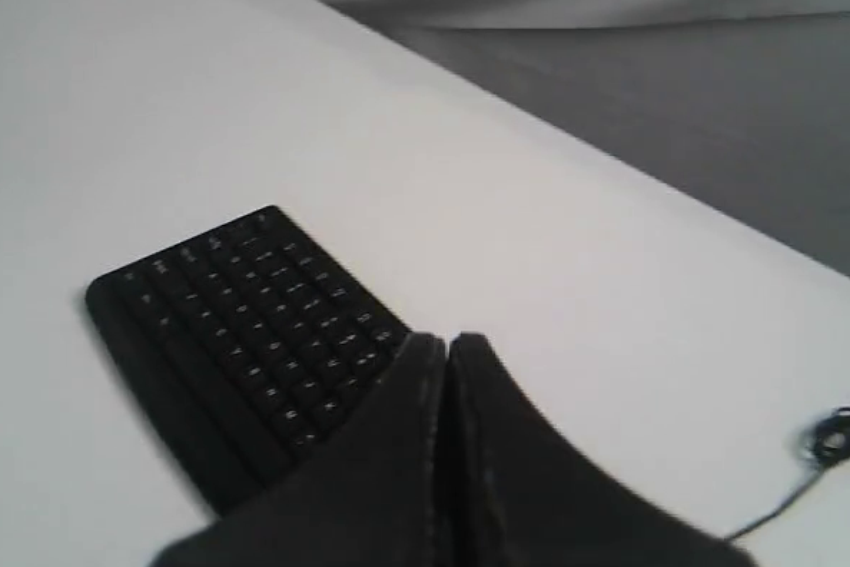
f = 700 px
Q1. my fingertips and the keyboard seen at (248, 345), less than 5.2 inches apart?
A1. nope

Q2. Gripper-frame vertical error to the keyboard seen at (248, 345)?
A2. down 5.7 inches

